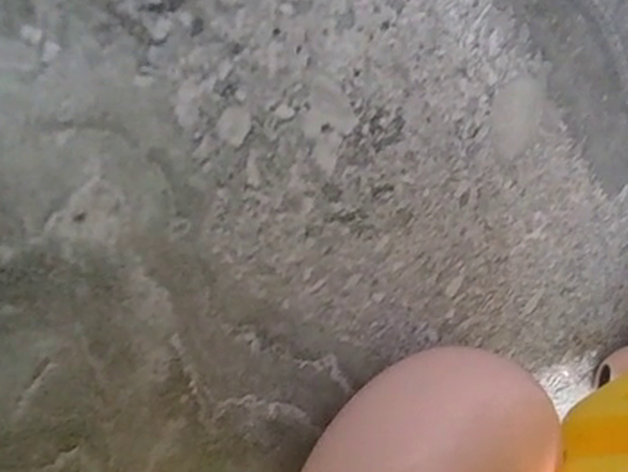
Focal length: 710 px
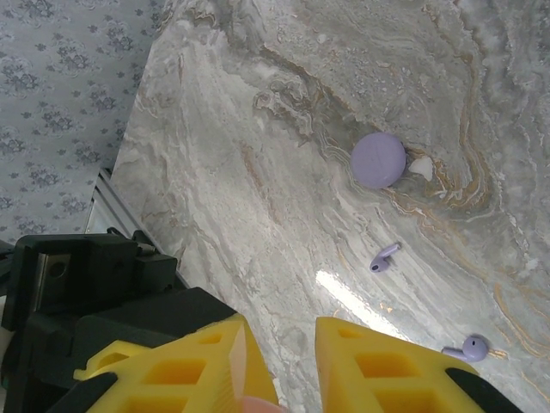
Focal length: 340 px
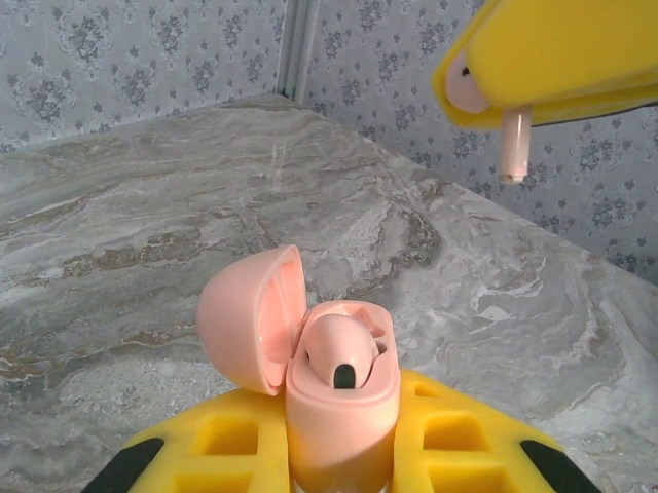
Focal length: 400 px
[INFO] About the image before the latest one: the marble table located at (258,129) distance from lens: 409 mm.
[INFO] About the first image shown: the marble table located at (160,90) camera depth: 72 mm.
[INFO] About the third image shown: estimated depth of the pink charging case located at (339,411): 58 mm.
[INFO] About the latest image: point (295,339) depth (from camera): 74 mm.
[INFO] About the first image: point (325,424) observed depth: 100 mm.
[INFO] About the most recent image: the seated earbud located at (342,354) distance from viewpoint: 62 mm.
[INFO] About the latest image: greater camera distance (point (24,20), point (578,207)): Point (578,207).
